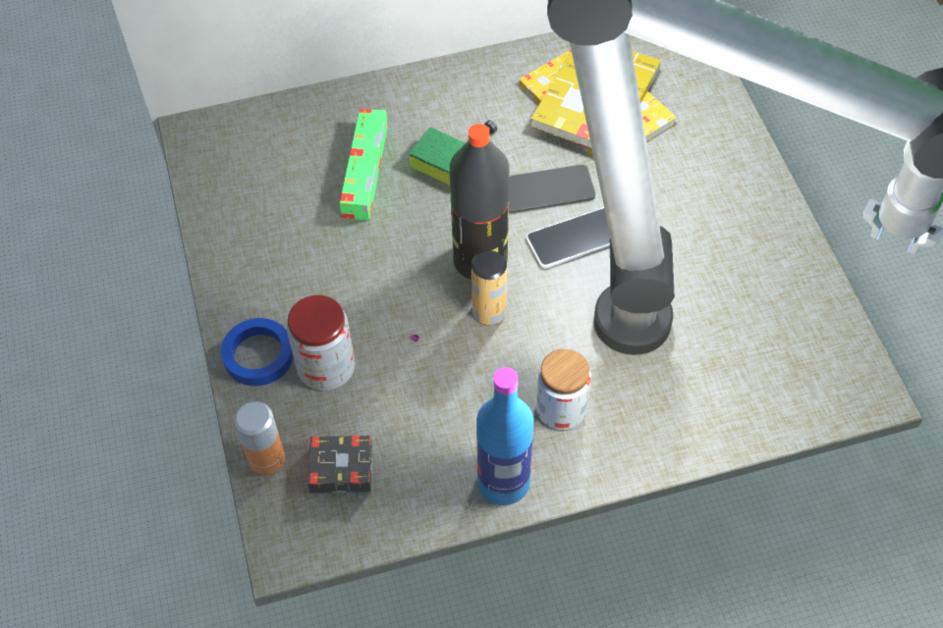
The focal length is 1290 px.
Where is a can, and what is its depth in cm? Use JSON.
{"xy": [489, 287], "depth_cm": 191.6}
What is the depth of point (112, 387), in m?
2.80
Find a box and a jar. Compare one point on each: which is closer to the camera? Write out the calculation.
Box: at (363, 164), depth ≈ 213.5 cm
Jar: at (563, 389), depth ≈ 181.0 cm
Depths: 181.0 < 213.5
Closer: jar
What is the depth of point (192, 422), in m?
2.75
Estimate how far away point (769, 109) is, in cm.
320.4
